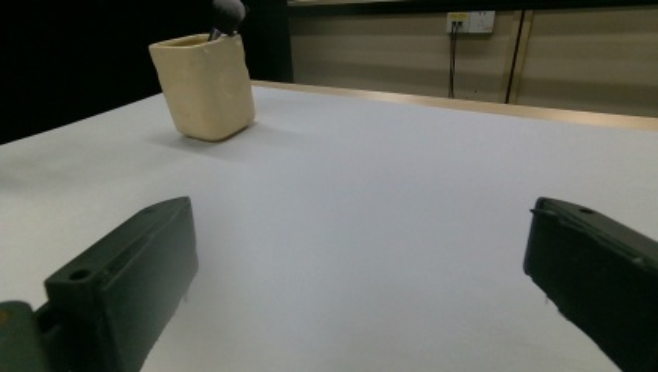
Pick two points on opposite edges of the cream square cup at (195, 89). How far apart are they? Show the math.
Actual size ~ 10.0 cm
Edges: (164, 97), (249, 77)
Size in the image = sqrt((249 - 164)**2 + (97 - 77)**2) = 87 px
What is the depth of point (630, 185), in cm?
25.3
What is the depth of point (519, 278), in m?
0.189
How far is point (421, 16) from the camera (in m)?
1.366
